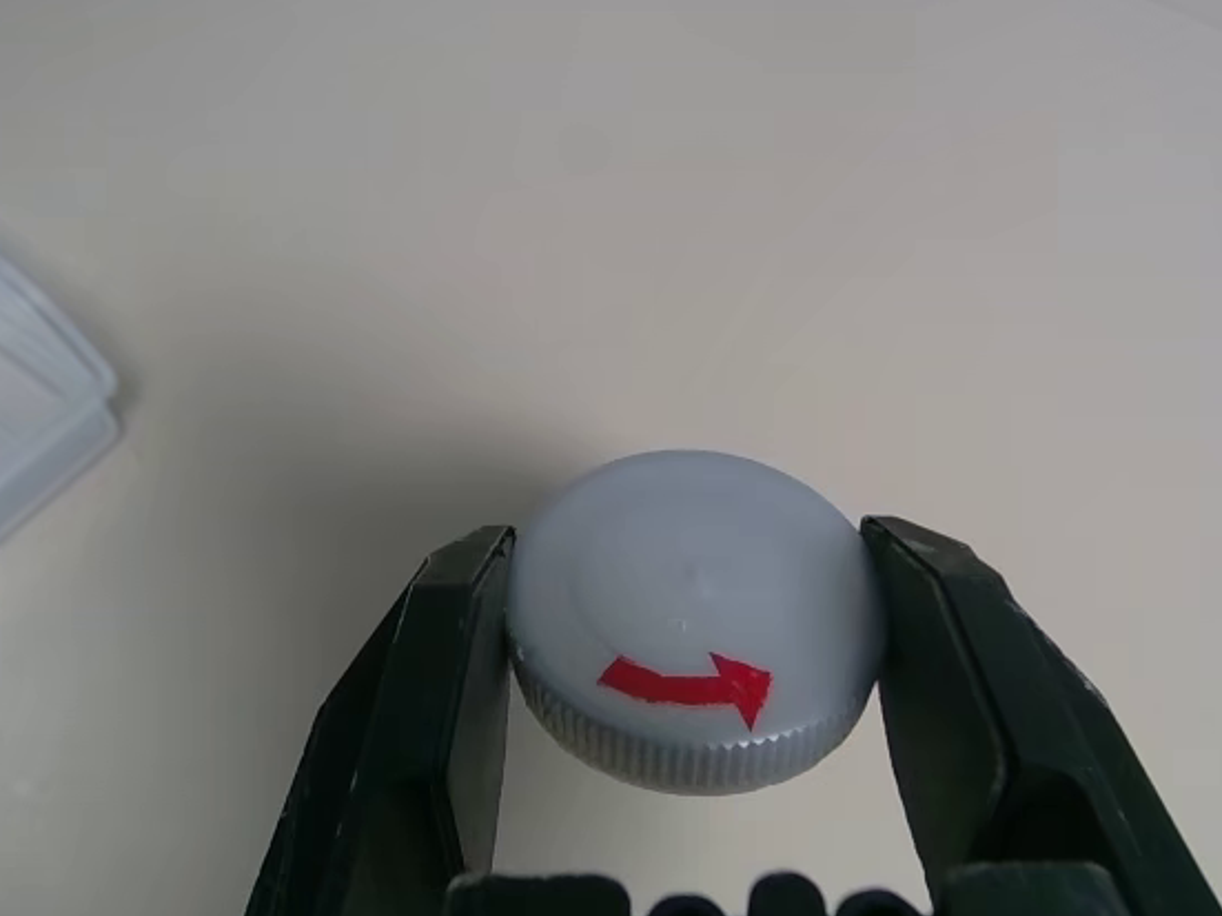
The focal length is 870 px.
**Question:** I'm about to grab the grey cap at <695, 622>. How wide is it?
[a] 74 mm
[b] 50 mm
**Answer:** [b]

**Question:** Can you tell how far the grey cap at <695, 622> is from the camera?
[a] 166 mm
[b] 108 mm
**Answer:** [b]

